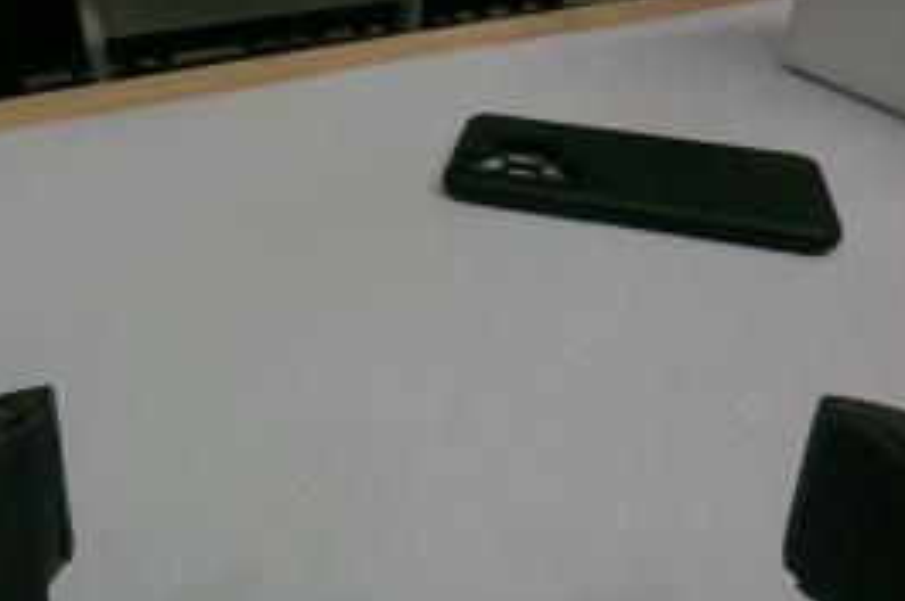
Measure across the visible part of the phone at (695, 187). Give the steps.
True size ~ 16.1 cm
Endpoints: (455, 150), (833, 209)
Size in pixels = sqrt((833 - 455)**2 + (209 - 150)**2) = 383 px
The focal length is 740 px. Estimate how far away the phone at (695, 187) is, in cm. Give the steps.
Distance from the camera = focal length * true size / size in pixels = 740 * 16.1 / 383 = 31.1 cm
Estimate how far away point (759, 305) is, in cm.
27.3
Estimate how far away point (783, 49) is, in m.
0.45
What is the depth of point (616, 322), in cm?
26.4
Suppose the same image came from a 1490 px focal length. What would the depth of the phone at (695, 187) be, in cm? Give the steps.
Distance from the camera = focal length * true size / size in pixels = 1490 * 16.1 / 383 = 62.6 cm
